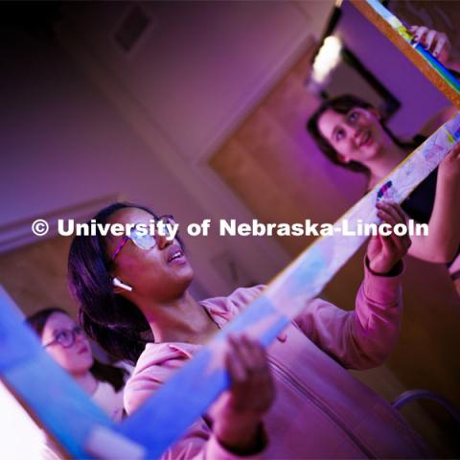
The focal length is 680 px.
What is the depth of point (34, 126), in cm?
244.3
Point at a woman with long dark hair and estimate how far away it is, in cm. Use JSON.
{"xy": [287, 370], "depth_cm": 132.5}
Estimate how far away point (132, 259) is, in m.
1.314
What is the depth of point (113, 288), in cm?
134.2
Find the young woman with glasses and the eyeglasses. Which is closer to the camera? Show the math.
Young woman with glasses: pixel (80, 359), depth: about 186.6 cm
Eyeglasses: pixel (145, 237), depth: about 132.0 cm
Compare the depths: 132.0 < 186.6
Answer: eyeglasses
